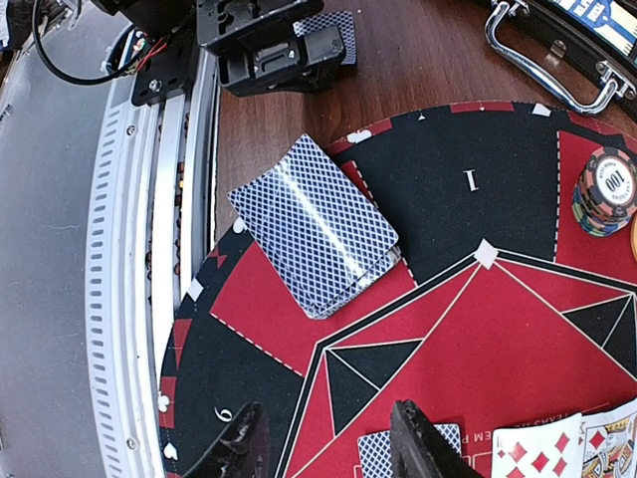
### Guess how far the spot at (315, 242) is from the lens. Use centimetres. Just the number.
18.1

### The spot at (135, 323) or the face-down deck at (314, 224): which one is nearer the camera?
face-down deck at (314, 224)

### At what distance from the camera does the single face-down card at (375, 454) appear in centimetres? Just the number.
17.1

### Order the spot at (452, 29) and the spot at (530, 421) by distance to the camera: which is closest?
spot at (530, 421)

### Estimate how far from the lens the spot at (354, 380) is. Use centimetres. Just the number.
18.8

